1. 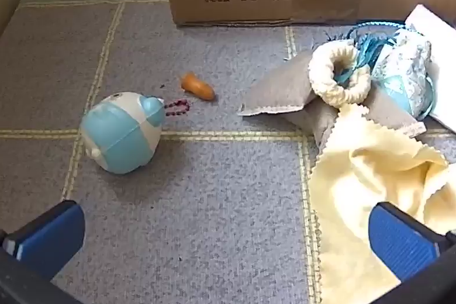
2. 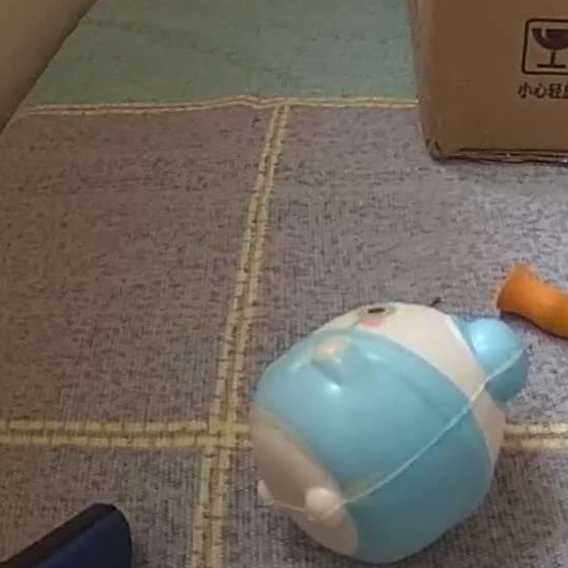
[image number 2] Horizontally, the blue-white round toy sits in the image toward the right.
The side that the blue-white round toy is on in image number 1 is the left.
